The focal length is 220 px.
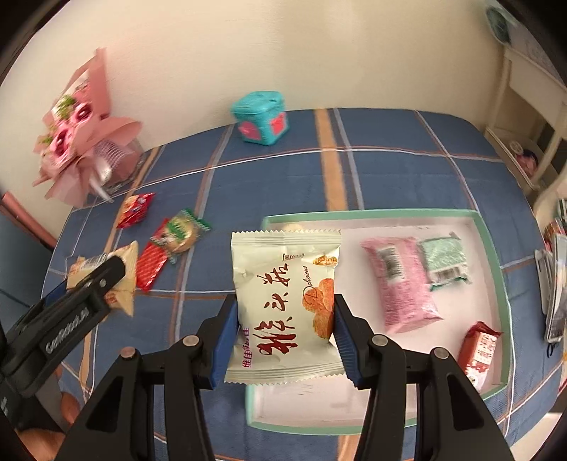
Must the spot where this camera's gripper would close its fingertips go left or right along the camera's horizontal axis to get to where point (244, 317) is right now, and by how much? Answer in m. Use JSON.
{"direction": "left", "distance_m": 0.022}

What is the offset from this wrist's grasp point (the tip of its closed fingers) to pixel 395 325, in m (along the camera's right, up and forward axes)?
(0.107, -0.042, 0.050)

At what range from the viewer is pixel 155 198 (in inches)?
14.78

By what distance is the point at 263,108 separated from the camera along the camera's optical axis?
1.032ft

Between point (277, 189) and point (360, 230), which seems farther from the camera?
point (277, 189)

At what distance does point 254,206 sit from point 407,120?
386mm

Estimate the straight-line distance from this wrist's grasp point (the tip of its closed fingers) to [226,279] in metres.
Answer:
0.154

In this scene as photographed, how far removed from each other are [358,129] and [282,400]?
0.448m

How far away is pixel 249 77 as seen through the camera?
1.184 ft

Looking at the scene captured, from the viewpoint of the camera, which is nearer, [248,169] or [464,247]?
[464,247]

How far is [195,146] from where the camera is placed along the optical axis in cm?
43.8

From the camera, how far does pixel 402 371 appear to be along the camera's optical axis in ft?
0.182

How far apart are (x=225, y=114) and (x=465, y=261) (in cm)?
53.8

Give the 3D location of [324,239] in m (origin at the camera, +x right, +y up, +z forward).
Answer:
(0.025, 0.002, 0.127)

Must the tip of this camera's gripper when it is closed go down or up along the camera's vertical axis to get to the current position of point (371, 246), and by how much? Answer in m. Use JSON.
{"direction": "up", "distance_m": 0.033}

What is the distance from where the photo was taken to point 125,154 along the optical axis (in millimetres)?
345

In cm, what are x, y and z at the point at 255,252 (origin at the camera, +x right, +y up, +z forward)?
(-1.6, -0.5, 12.6)

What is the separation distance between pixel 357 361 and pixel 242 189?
0.308 m

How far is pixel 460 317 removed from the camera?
0.181 meters

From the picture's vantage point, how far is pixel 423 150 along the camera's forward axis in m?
0.311

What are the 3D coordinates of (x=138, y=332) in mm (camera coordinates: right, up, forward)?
(-211, -130, 248)

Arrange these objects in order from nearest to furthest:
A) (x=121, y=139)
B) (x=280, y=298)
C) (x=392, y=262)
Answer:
(x=280, y=298) → (x=392, y=262) → (x=121, y=139)

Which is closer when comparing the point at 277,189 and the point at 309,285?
the point at 309,285

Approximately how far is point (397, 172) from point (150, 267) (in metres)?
0.410

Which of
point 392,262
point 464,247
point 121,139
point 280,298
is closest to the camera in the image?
point 280,298

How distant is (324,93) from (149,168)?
17.87 inches

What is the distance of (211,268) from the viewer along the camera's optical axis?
27.7cm
